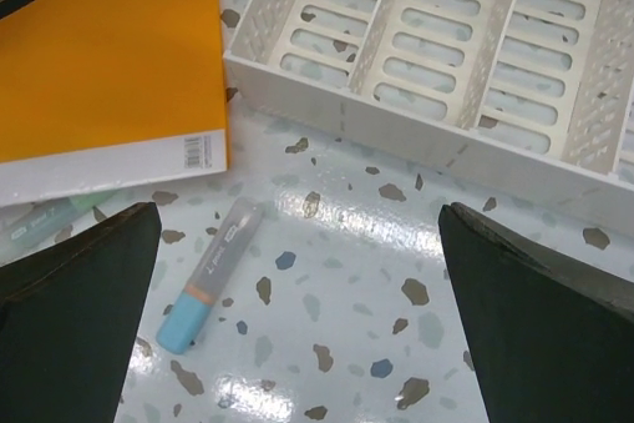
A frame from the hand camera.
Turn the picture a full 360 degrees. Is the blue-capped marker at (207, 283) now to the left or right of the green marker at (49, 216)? Right
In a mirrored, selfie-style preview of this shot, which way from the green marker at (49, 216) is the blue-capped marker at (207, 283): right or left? Left
